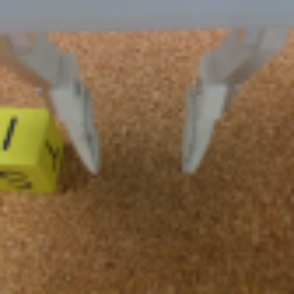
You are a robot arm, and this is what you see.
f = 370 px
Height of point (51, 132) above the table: 2.7 cm
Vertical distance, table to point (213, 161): 0.0 cm
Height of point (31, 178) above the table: 2.0 cm
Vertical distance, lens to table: 19.7 cm
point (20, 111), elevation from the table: 3.7 cm
